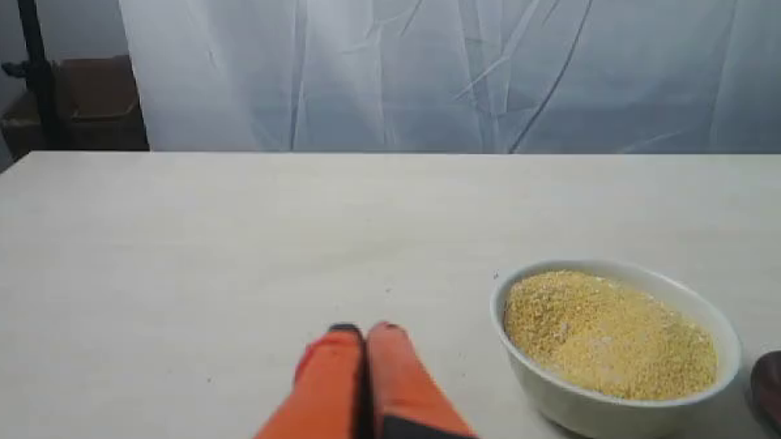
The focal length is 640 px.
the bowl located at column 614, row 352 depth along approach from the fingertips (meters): 0.190
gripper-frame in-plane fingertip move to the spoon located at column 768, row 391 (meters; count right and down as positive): 0.223, 0.154
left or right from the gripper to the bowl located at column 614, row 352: right
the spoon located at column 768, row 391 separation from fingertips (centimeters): 33.6
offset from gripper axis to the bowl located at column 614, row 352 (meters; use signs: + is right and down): 0.132, 0.124
